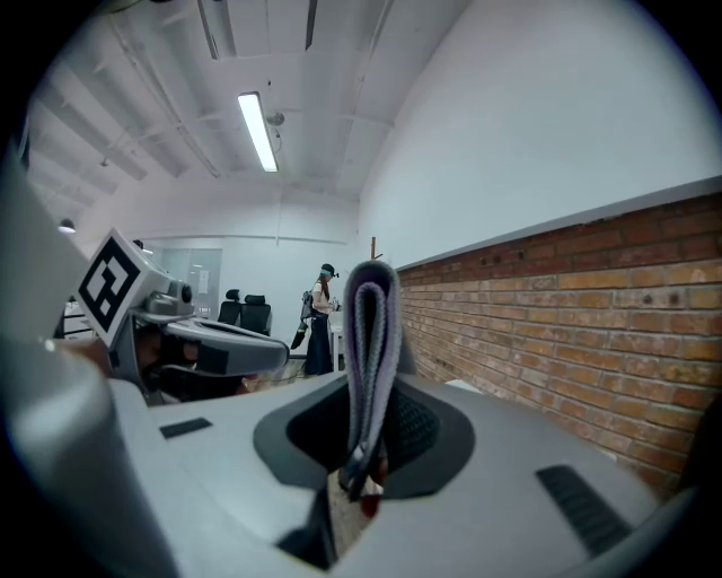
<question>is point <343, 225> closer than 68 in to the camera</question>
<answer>No</answer>
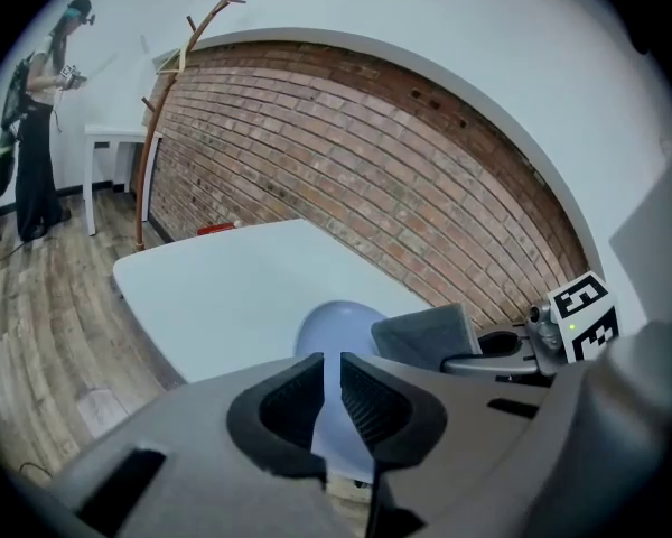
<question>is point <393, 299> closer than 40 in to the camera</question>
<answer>Yes</answer>
